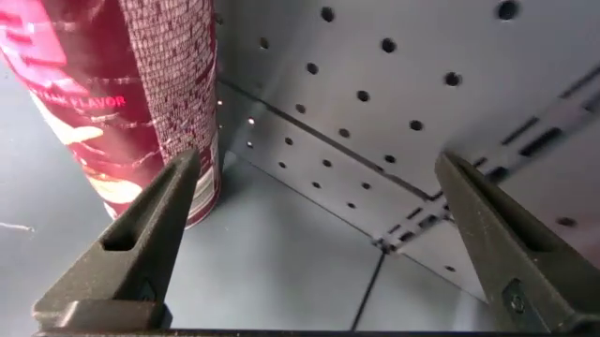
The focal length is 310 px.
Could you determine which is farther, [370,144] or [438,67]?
[370,144]

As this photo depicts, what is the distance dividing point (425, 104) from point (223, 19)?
8.8 cm

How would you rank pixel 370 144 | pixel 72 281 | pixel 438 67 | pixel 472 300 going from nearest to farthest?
pixel 72 281, pixel 438 67, pixel 370 144, pixel 472 300

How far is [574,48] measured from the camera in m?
0.074

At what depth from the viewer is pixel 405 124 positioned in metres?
0.115

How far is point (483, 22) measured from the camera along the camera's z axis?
0.260ft

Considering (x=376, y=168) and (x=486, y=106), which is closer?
(x=486, y=106)

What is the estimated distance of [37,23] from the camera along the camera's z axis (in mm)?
81

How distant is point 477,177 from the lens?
99 mm

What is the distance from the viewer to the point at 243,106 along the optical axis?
16.4 cm

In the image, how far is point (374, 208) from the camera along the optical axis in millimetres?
169

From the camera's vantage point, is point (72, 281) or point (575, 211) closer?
point (72, 281)

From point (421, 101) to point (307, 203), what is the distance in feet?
0.388

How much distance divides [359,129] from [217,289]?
0.121m

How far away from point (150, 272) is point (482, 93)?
0.107 meters

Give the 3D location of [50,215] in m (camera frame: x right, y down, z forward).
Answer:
(-0.147, 0.027, 0.180)

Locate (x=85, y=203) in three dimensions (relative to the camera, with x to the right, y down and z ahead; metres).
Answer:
(-0.132, 0.021, 0.188)

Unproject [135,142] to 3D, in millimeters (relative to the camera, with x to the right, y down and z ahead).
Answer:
(-66, -11, 122)

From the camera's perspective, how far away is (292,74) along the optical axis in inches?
4.98

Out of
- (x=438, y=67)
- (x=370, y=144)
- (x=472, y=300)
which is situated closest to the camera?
(x=438, y=67)

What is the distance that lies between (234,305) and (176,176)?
0.104m

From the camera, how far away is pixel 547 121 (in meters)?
0.090

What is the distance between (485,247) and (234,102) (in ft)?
0.429
